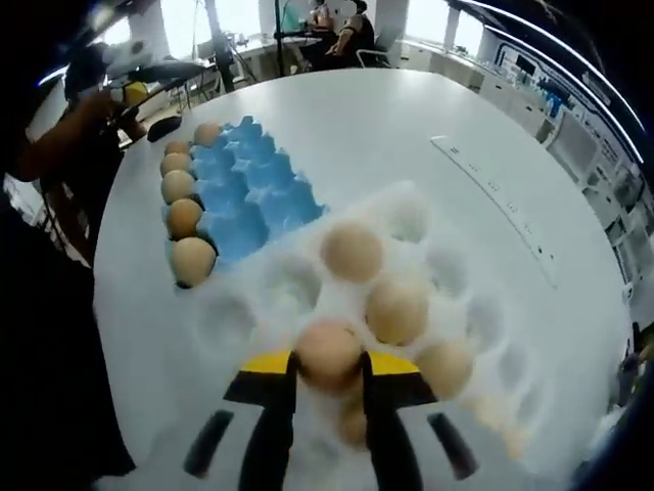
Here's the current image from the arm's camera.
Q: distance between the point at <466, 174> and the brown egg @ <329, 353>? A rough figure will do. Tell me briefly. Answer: 297 millimeters or so.
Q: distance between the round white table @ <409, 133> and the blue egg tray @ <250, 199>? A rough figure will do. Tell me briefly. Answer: 272 millimeters or so.
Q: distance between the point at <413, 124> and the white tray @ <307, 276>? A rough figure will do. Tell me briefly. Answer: 336 millimeters or so.
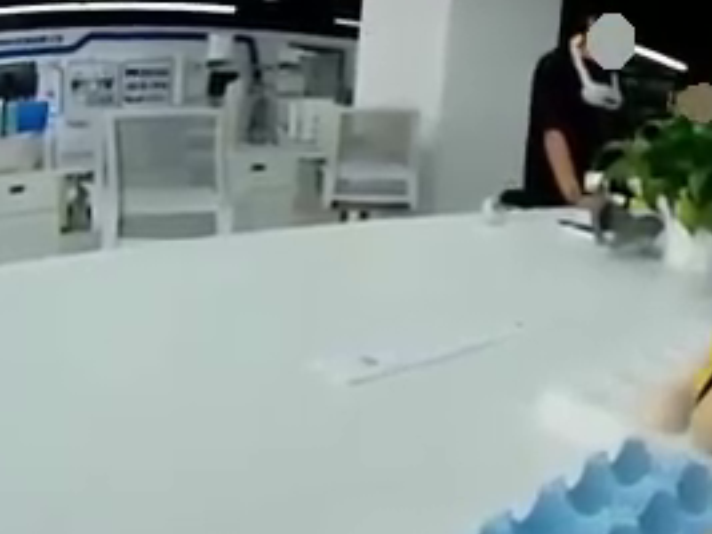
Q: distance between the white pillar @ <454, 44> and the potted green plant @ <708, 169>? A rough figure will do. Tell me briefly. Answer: 2746 millimeters or so.
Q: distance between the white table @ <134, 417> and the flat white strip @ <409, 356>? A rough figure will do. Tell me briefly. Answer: 269 millimeters or so.
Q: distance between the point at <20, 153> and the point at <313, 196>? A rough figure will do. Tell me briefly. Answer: 1495 millimeters or so.
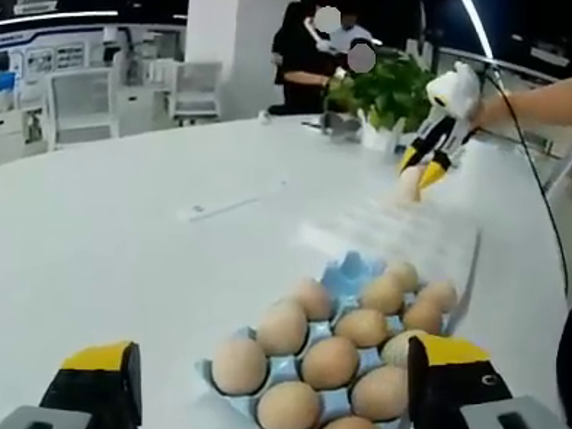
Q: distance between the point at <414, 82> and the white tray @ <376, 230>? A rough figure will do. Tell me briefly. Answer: 639 millimeters or so.
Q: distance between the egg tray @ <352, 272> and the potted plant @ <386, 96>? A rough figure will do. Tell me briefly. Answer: 665 millimeters or so.
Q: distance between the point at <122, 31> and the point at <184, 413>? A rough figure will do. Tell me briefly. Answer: 7099 millimeters or so.
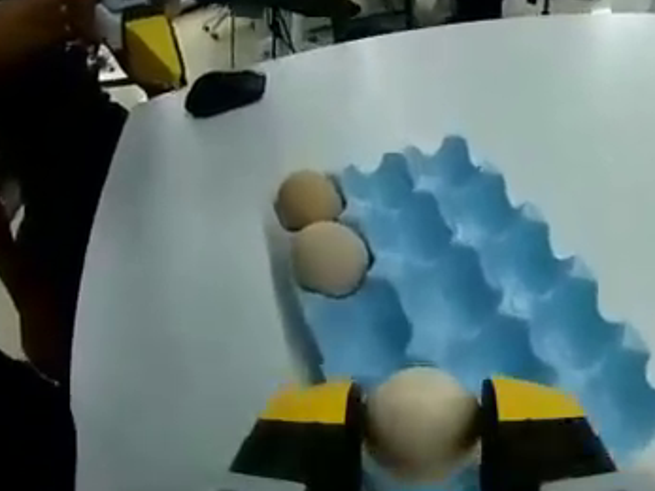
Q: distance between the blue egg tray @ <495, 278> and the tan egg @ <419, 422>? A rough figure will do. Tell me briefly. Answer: 120 millimeters or so.
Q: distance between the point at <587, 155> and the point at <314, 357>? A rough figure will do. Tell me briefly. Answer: 273 millimeters or so.
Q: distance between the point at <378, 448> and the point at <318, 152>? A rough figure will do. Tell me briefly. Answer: 279 millimeters or so.
